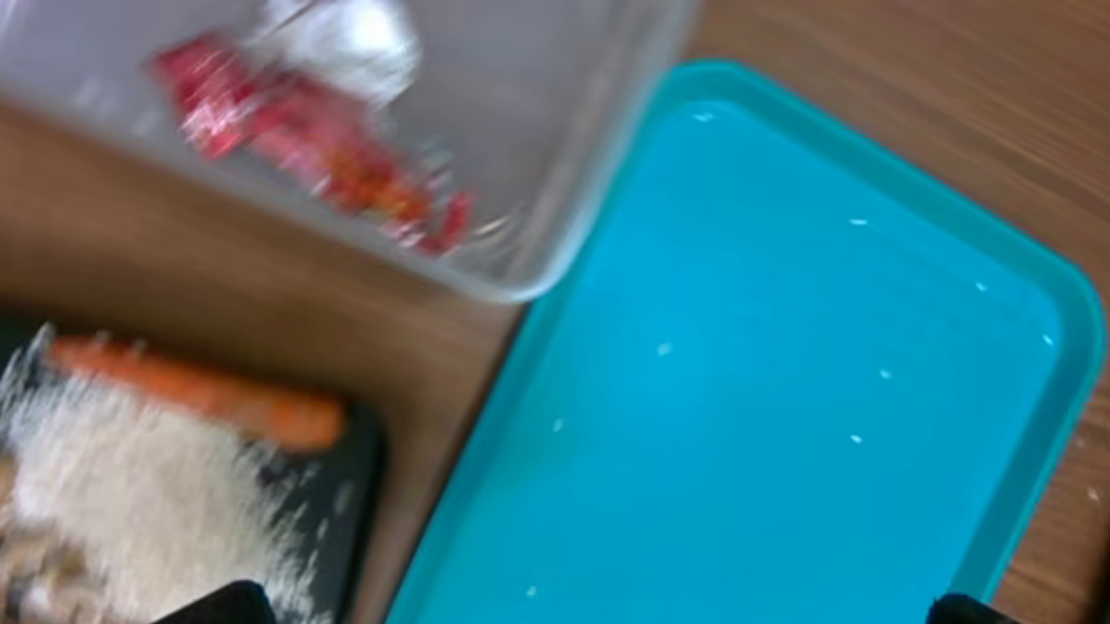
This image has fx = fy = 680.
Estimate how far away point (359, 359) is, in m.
0.325
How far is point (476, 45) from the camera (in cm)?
31.9
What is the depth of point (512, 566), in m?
0.344
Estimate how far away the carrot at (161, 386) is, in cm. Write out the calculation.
Physical size ~ 13.1 cm
Edge pixels: (47, 358), (340, 431)
Apparent size = sqrt((340 - 47)**2 + (431 - 358)**2) = 302 px
Depth = focal length * physical size / apparent size = 680 * 13.1 / 302 = 29.5 cm
